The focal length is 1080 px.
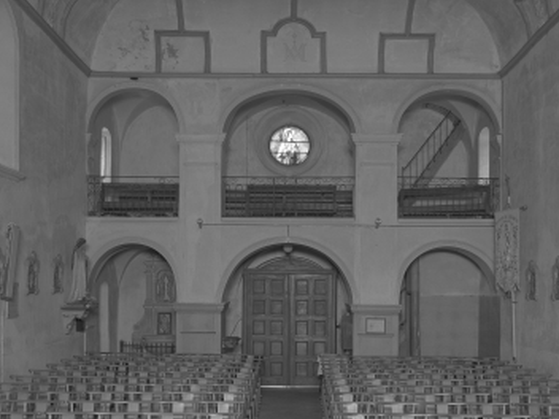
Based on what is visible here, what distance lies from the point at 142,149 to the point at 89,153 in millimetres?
3166

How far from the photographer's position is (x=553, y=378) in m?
18.3

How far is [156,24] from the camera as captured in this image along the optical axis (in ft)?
79.8

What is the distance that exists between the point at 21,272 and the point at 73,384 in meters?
3.89

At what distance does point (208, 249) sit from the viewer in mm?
24443

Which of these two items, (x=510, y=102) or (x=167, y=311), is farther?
(x=167, y=311)

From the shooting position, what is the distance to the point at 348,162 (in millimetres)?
27279

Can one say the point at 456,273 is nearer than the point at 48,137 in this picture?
No

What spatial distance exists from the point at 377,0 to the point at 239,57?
132 inches

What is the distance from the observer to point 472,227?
24615 mm

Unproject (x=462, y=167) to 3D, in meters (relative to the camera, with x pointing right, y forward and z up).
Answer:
(4.71, 27.84, 1.09)

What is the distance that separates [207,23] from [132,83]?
2179mm

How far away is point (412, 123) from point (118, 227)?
8479mm

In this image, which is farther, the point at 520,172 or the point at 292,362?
the point at 292,362

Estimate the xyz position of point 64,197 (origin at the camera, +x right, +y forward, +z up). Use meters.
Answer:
(-4.41, 22.32, 0.25)

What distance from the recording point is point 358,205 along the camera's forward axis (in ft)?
80.7

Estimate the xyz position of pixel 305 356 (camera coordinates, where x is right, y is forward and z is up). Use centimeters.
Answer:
(64, 2683, -357)

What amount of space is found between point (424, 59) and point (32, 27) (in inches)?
365

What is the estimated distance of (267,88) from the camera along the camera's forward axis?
80.0 feet

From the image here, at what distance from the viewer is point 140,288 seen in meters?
27.8

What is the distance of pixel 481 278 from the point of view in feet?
88.6
